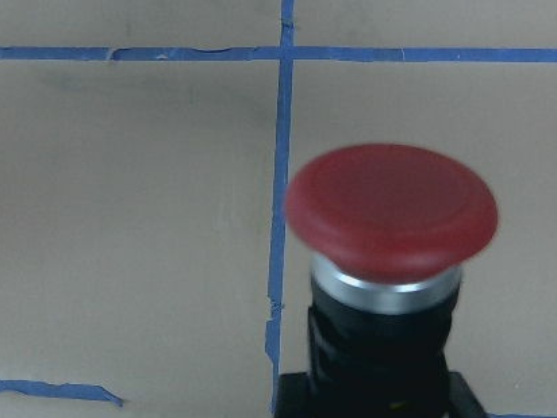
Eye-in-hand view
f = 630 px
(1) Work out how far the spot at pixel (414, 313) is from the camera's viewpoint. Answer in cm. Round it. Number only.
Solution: 11
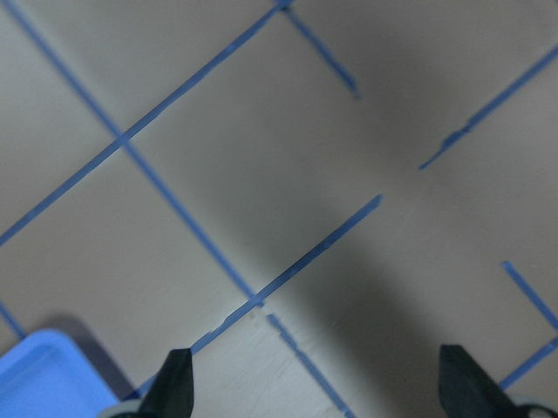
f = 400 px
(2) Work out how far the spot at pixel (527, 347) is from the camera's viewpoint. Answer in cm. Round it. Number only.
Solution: 44
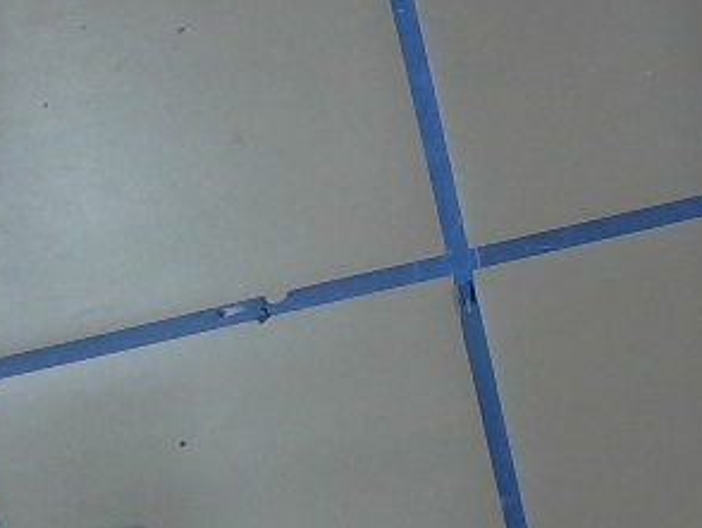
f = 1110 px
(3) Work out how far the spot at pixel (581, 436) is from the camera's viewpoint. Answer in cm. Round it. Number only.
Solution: 53
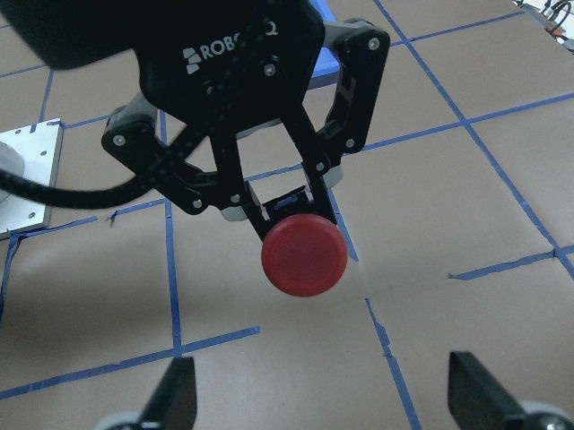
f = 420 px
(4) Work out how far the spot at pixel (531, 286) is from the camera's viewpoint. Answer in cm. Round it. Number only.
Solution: 49
